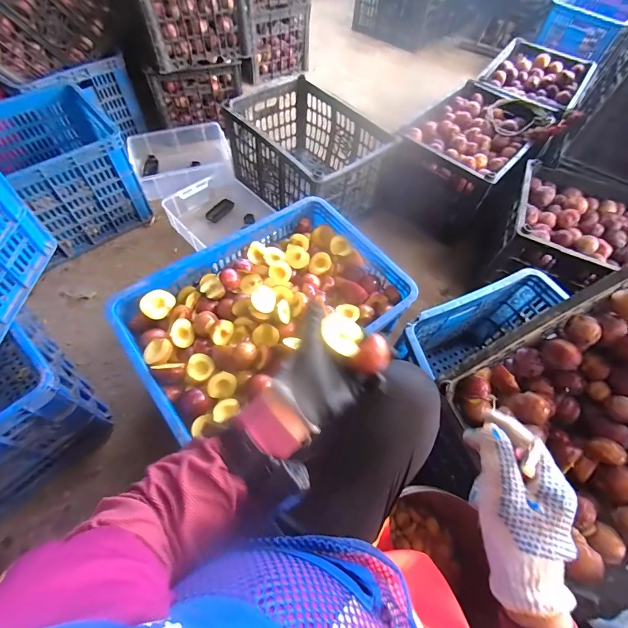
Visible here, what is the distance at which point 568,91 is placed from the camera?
1268 mm

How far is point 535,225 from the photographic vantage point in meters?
0.989

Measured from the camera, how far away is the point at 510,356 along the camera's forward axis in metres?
0.652

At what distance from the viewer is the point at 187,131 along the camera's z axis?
1355mm

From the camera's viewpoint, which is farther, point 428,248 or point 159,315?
point 428,248

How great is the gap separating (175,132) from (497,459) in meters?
1.504

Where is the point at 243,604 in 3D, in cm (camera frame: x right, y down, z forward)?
(-4.9, 20.3, 23.8)

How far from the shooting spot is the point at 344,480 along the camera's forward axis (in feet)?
1.503

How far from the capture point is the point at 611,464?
0.526 meters

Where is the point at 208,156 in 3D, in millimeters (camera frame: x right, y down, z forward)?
(-456, -682, 1475)

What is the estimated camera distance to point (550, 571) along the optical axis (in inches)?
10.46

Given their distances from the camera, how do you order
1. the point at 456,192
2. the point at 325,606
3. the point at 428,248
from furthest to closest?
the point at 428,248 > the point at 456,192 > the point at 325,606

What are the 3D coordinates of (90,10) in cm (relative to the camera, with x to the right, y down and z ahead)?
(-61.5, -83.7, 93.6)

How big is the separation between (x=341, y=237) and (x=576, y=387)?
0.546 meters

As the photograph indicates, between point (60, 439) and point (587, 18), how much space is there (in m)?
2.674

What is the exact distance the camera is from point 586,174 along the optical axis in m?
1.011

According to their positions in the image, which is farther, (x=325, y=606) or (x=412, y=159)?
(x=412, y=159)

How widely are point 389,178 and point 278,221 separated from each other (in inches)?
19.15

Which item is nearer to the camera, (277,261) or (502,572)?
(502,572)

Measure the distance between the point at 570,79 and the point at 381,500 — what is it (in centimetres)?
166.1

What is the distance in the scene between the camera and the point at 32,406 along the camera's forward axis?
0.601 metres

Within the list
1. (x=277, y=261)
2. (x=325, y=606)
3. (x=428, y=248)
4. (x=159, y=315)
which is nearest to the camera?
(x=325, y=606)

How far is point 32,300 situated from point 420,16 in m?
2.315
